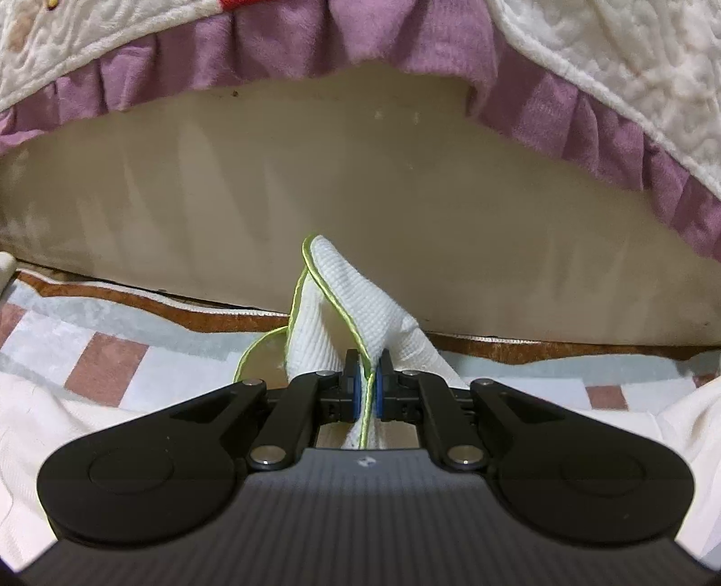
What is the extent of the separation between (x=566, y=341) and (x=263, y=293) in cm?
28.2

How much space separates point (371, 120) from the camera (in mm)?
190

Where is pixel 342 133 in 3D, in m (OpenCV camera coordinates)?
(-0.016, -0.103, 0.197)

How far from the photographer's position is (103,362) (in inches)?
8.63

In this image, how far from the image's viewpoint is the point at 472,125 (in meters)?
0.18

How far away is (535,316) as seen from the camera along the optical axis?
0.27 metres

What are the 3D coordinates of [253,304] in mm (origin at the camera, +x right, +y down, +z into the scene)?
(-102, 7, 293)

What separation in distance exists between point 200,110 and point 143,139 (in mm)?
60

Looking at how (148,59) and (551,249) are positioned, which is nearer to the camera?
(148,59)

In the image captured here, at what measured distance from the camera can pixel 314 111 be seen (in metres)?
0.19

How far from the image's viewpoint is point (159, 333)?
252mm

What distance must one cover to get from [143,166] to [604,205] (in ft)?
1.17

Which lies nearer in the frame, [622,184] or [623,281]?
[622,184]

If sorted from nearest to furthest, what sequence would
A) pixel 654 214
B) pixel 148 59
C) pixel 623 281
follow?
pixel 148 59 → pixel 654 214 → pixel 623 281

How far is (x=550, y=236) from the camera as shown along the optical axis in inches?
8.73

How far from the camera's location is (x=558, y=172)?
190mm

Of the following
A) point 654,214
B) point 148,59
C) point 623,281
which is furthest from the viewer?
point 623,281

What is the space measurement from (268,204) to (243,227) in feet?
0.10

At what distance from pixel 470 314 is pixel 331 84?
0.21 metres

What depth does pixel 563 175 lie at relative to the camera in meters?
0.19

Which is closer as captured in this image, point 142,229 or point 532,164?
point 532,164

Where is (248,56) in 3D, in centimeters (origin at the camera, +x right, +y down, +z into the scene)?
(-7.1, -14.4, 15.7)

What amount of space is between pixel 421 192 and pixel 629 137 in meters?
0.15
